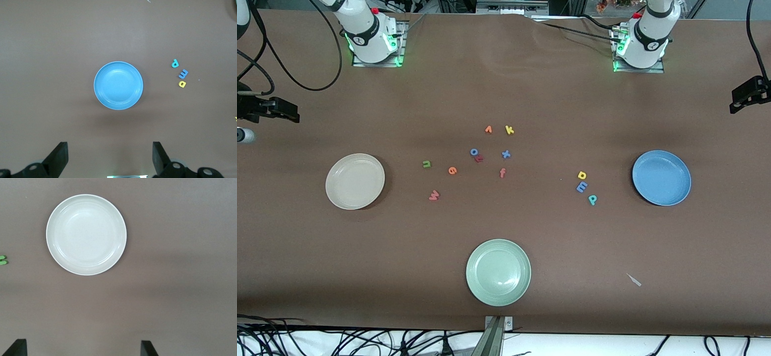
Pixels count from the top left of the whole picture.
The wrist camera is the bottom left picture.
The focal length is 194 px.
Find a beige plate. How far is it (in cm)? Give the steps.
Location: (87, 234)
Opposite edges: (45, 235), (126, 235)
Size in the image = 126 - 45 = 81 px
Physical size ≈ 20.0 cm
Distance from the camera = focal length · physical size / size in the image = 194 · 20.0 / 81 = 47.9 cm
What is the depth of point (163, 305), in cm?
56.6
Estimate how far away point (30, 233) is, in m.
0.50
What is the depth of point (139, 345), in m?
0.61
